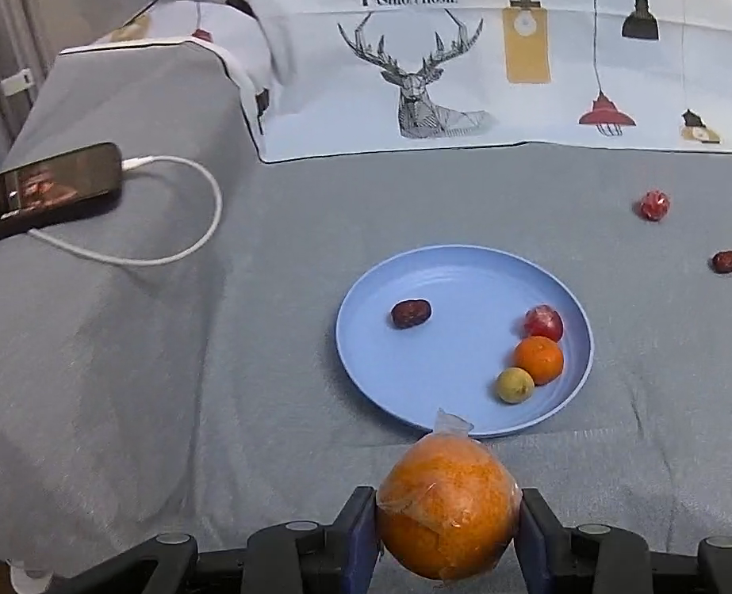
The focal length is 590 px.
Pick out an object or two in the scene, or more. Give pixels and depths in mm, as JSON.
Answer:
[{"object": "yellow-green fruit", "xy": [514, 383], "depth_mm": 408}, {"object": "dark date", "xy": [411, 312], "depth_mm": 469}, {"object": "blue plate", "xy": [389, 386], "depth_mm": 435}, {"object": "red wrapped fruit", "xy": [655, 205], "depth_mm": 563}, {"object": "phone", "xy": [21, 201], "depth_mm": 356}]

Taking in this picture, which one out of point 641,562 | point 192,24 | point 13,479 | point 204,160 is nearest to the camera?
point 641,562

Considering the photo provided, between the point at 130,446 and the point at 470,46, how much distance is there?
64.7cm

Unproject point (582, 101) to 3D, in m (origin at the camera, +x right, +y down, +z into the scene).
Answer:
(0.281, -0.269, 0.724)

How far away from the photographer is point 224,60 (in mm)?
587

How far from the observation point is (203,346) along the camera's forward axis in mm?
451

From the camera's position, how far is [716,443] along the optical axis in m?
0.37

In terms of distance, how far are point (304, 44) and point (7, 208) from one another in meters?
0.47

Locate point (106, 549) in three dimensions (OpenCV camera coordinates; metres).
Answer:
(-0.135, 0.121, 0.257)

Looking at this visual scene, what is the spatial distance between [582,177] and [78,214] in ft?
1.70

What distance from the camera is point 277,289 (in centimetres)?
53.0

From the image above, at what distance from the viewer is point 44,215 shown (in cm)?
35.2

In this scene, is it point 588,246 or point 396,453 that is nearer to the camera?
point 396,453

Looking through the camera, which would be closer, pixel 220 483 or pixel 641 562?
pixel 641 562

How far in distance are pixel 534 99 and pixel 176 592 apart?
0.76 meters

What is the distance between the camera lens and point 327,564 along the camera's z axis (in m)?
0.09

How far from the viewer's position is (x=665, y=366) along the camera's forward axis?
0.43 meters

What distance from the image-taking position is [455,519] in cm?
11.9
